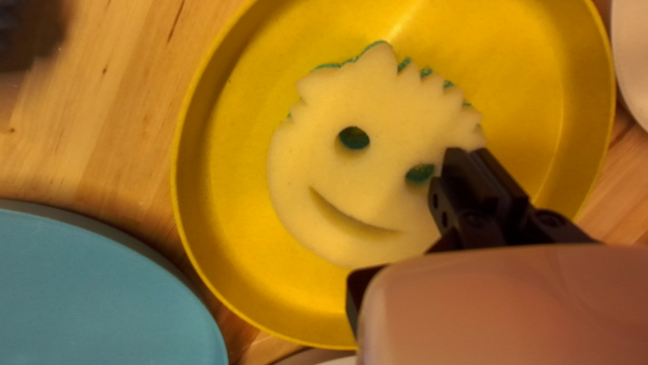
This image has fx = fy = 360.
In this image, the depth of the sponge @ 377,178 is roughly 158 millimetres.
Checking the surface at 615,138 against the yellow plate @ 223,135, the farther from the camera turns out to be the surface at 615,138.
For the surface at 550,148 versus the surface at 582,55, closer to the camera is the surface at 582,55.
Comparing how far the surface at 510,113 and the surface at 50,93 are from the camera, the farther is the surface at 510,113.
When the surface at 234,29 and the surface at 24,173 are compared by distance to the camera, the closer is the surface at 234,29.
